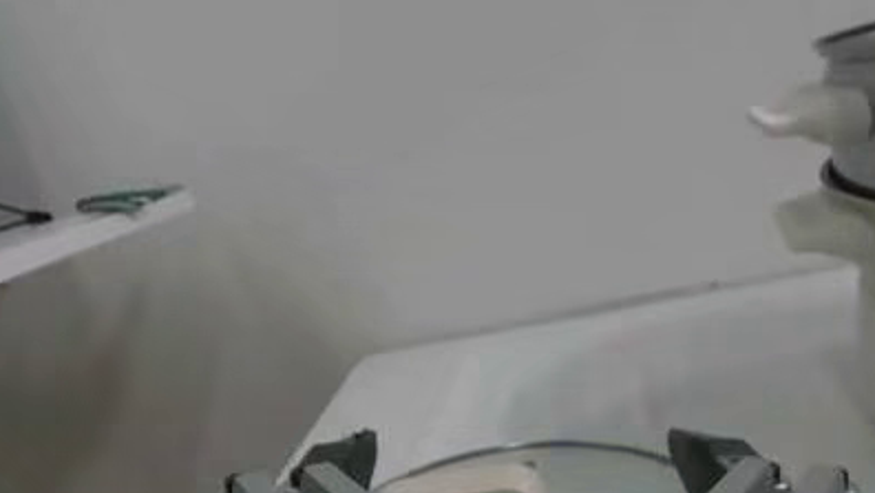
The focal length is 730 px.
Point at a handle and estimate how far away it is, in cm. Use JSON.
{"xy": [820, 113], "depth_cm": 34.2}
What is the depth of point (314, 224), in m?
0.758
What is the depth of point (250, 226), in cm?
77.0
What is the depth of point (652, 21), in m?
0.653
